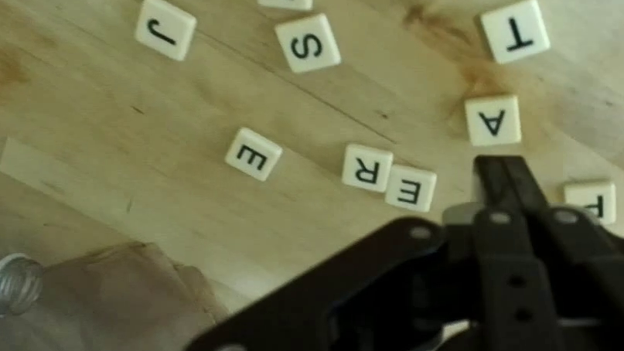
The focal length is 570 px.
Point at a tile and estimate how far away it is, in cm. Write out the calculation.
Position in the image: (494, 120)
Edges: (466, 123), (519, 118)
Apparent span = √((519 - 466)² + (123 - 118)²) = 53 px
Real span ≈ 1.9 cm
Depth = focal length × real span / apparent span = 570 × 1.9 / 53 = 20.4 cm
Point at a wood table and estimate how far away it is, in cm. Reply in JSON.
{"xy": [49, 111], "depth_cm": 23.8}
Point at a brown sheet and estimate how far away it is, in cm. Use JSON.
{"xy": [120, 311], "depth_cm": 29.8}
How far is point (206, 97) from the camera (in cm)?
22.4
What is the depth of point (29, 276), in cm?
26.7
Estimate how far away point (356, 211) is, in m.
0.245
